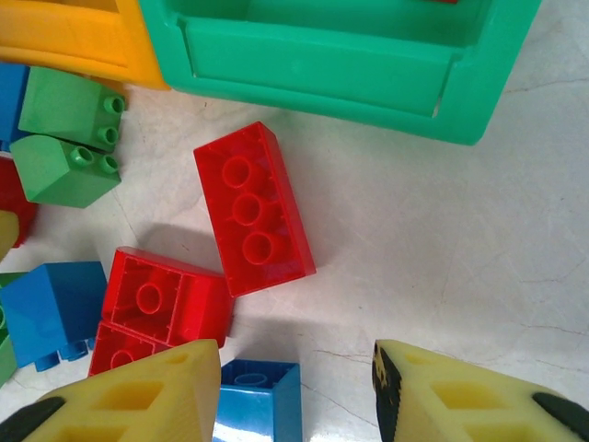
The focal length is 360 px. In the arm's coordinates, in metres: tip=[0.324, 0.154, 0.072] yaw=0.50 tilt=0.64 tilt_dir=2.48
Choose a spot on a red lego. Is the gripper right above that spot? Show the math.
Red lego: pixel (253, 207)
Where the gripper would land: (337, 323)
Gap right in the image ~ -0.029 m
Gap up in the image ~ 0.048 m
Image right, in the arm's axes = (cos(yaw), sin(yaw)) = (cos(0.50), sin(0.50)) = (0.878, 0.479)
Image up, in the arm's axes = (-sin(yaw), cos(yaw)) = (-0.479, 0.878)
Move = gap right * image right + gap up * image up = -0.029 * (0.878, 0.479) + 0.048 * (-0.479, 0.878) = (-0.048, 0.028) m
Goal = tip + move = (0.324, 0.154) + (-0.048, 0.028) = (0.276, 0.182) m
Distance to move = sqrt((-0.048)**2 + 0.028**2) = 0.056 m
Lined up (within 0.02 m)? 0.056 >= 0.02, so no
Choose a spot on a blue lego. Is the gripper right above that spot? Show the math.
Blue lego: pixel (257, 401)
Where the gripper would land: (337, 323)
Gap right in the image ~ -0.023 m
Gap up in the image ~ -0.023 m
Image right, in the arm's axes = (cos(yaw), sin(yaw)) = (cos(0.50), sin(0.50)) = (0.878, 0.479)
Image up, in the arm's axes = (-sin(yaw), cos(yaw)) = (-0.479, 0.878)
Move = gap right * image right + gap up * image up = -0.023 * (0.878, 0.479) + (-0.023) * (-0.479, 0.878) = (-0.009, -0.031) m
Goal = tip + move = (0.324, 0.154) + (-0.009, -0.031) = (0.315, 0.123) m
Distance to move = sqrt((-0.009)**2 + (-0.031)**2) = 0.032 m
Lined up (within 0.02 m)? 0.032 >= 0.02, so no
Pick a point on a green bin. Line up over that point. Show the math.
Green bin: pixel (340, 64)
Where the gripper would land: (337, 323)
Gap right in the image ~ 0.012 m
Gap up in the image ~ 0.087 m
Image right, in the arm's axes = (cos(yaw), sin(yaw)) = (cos(0.50), sin(0.50)) = (0.878, 0.479)
Image up, in the arm's axes = (-sin(yaw), cos(yaw)) = (-0.479, 0.878)
Move = gap right * image right + gap up * image up = 0.012 * (0.878, 0.479) + 0.087 * (-0.479, 0.878) = (-0.031, 0.082) m
Goal = tip + move = (0.324, 0.154) + (-0.031, 0.082) = (0.293, 0.236) m
Distance to move = sqrt((-0.031)**2 + 0.082**2) = 0.088 m
Lined up already (within 0.02 m)? 0.088 >= 0.02, so no
